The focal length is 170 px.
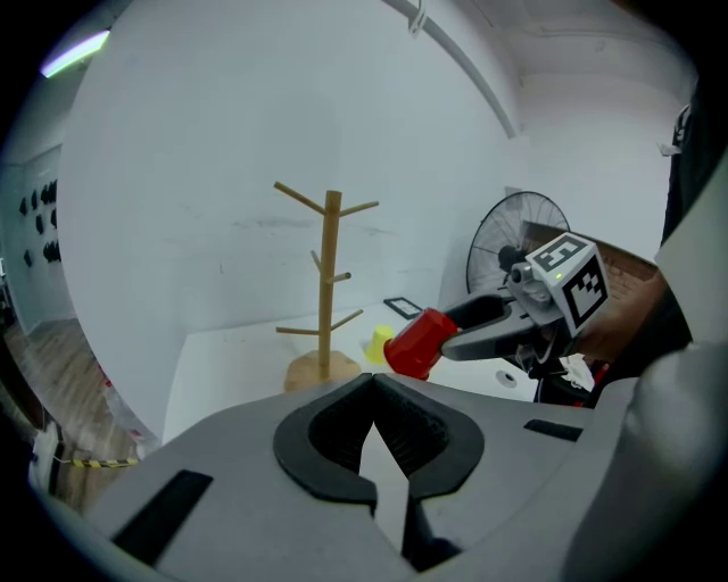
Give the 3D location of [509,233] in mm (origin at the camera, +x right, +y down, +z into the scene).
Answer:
(781, -319, 775)

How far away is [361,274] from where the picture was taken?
61.5 centimetres

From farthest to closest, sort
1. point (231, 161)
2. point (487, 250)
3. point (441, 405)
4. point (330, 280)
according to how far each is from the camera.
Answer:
point (487, 250)
point (231, 161)
point (330, 280)
point (441, 405)

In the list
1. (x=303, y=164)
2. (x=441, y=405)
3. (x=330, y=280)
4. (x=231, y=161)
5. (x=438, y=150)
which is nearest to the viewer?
(x=441, y=405)

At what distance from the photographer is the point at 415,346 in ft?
0.603

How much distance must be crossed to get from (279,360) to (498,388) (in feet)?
1.785

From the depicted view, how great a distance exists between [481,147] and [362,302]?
3.928 feet

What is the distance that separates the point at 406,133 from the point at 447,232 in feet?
1.680

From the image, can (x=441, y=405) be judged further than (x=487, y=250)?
No

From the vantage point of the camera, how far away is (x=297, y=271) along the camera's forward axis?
1.581 ft

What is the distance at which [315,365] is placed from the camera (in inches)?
13.70

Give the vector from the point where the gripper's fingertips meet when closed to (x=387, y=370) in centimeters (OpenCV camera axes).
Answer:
(3.6, 13.5, 27.4)

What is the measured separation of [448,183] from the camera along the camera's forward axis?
711mm

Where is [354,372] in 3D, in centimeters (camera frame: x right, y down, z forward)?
(-3.1, 17.8, 35.1)

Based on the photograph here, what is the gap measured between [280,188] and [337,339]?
1.280 feet

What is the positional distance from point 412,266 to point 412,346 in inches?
24.31

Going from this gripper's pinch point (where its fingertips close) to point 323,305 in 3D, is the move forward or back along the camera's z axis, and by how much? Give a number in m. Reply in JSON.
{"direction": "forward", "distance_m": 0.153}

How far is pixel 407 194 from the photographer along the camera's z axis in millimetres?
604

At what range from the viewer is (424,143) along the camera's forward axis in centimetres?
55.2

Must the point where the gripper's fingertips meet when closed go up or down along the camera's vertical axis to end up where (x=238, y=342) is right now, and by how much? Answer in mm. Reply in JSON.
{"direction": "down", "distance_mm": 80}

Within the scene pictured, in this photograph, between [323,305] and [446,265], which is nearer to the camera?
[323,305]

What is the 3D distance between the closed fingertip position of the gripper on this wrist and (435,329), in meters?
0.095

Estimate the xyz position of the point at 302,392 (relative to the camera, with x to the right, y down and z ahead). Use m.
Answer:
(-0.034, 0.052, 0.077)

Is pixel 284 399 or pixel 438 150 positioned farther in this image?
pixel 438 150

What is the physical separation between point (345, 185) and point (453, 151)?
634 millimetres

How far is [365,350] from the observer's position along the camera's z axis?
1.435 feet

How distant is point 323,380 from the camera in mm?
317
